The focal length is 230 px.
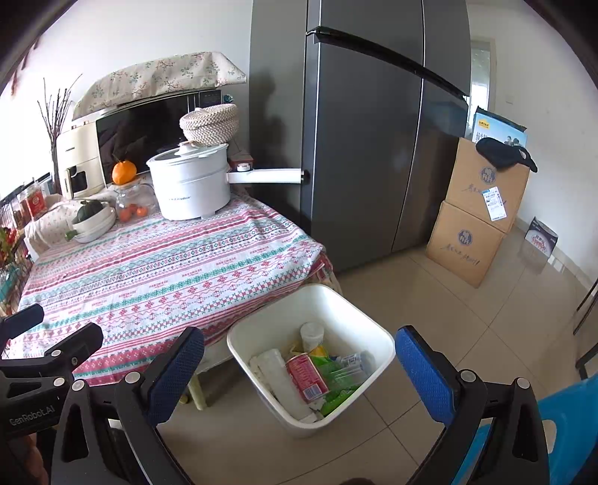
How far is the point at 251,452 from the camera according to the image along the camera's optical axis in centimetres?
38.8

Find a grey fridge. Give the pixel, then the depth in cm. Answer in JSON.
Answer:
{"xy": [374, 131], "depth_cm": 57.0}

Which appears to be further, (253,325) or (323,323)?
(323,323)

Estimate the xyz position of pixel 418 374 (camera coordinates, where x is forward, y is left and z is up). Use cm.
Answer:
(7.9, -5.0, -4.7)

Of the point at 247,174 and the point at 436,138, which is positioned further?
the point at 436,138

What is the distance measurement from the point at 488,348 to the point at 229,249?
2.996 ft

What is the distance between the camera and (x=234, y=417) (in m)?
0.46

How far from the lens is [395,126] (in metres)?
0.59

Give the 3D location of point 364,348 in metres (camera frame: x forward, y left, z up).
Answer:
(0.420, -0.126, -0.169)

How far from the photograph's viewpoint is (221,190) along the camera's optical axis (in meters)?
0.57

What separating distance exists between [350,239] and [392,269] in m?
0.30

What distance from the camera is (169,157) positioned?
53.7 centimetres

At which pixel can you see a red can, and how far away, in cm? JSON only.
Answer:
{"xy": [307, 377], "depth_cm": 37.0}

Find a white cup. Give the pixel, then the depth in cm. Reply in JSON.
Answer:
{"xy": [312, 334], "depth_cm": 48.8}

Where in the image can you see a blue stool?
[568, 429]

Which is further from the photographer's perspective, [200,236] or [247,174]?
[247,174]

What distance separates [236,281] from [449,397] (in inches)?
14.62

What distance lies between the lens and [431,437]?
395 mm

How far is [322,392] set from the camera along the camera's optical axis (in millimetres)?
348

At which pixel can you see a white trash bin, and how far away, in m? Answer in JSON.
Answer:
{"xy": [378, 345], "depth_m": 0.385}

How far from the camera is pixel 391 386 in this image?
1.748ft

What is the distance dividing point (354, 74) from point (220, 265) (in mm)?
573
